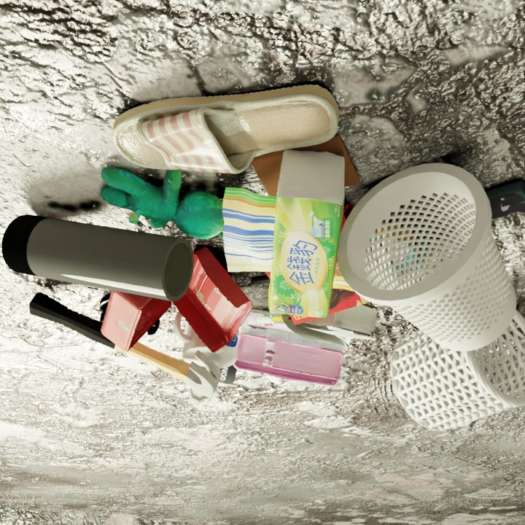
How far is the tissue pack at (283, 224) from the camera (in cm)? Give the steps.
Edges: (296, 150), (297, 319)
Real size ≈ 20.8 cm
Size in the image = √((297 - 296)² + (319 - 150)²) = 169 px
Focal length ≈ 670 px
Depth = focal length × real size / size in the image = 670 × 20.8 / 169 = 82.5 cm
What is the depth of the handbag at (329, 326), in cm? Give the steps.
Edges: (288, 327), (376, 313)
Real size ≈ 14.7 cm
Size in the image = √((376 - 288)² + (327 - 313)²) = 89 px
Depth = focal length × real size / size in the image = 670 × 14.7 / 89 = 110.7 cm
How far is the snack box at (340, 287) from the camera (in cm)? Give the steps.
Edges: (352, 205), (296, 324)
Real size ≈ 18.7 cm
Size in the image = √((352 - 296)² + (324 - 205)²) = 132 px
Depth = focal length × real size / size in the image = 670 × 18.7 / 132 = 94.9 cm
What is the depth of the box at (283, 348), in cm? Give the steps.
Edges: (237, 336), (342, 361)
Real size ≈ 19.7 cm
Size in the image = √((342 - 237)² + (361 - 336)²) = 108 px
Depth = focal length × real size / size in the image = 670 × 19.7 / 108 = 122.2 cm
